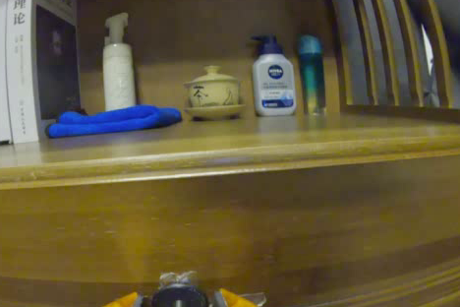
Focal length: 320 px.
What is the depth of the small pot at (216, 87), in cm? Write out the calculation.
Real size ≈ 7.2 cm
Edges: (186, 87), (240, 84)
Size in pixels = √((240 - 186)² + (87 - 84)²) = 54 px
Distance = focal length × real size / size in pixels = 320 × 7.2 / 54 = 42.7 cm
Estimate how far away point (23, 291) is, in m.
0.145
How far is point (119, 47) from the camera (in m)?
0.416
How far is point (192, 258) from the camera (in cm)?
13.8
